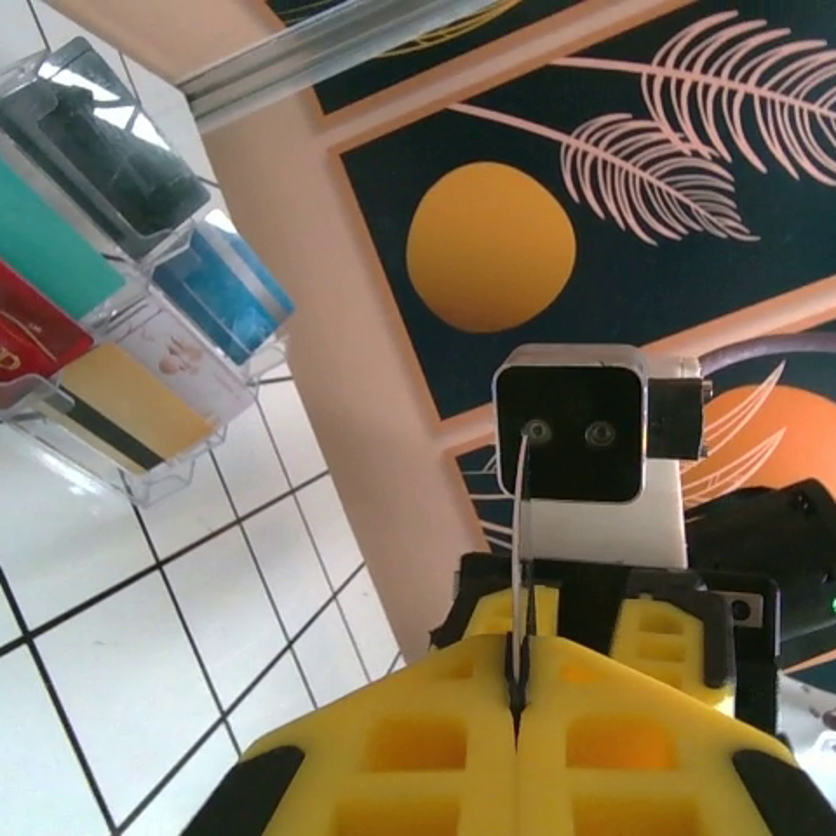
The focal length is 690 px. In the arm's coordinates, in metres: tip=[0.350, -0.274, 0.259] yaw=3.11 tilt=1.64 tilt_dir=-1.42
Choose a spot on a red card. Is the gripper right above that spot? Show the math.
Red card: pixel (0, 331)
Spot straight below the gripper: left of the picture
Error right in the picture ≈ -0.104 m, after correcting for the viewing angle (in raw pixels, the point is right of the landing spot)
Error up in the picture ≈ 0.227 m
Picture right, in the arm's axes = (cos(yaw), sin(yaw)) = (cos(3.11), sin(3.11)) = (-1.000, 0.032)
Picture up, in the arm's axes = (-sin(yaw), cos(yaw)) = (-0.032, -1.000)
Move = error right × picture right + error up × picture up = -0.104 × (-1.000, 0.032) + 0.227 × (-0.032, -1.000) = (0.097, -0.230) m
Goal = tip + move = (0.350, -0.274) + (0.097, -0.230) = (0.447, -0.504) m
Distance to move = √(0.097² + (-0.230)²) = 0.250 m
Lined up (within 0.02 m)? 0.250 ≥ 0.02, so no
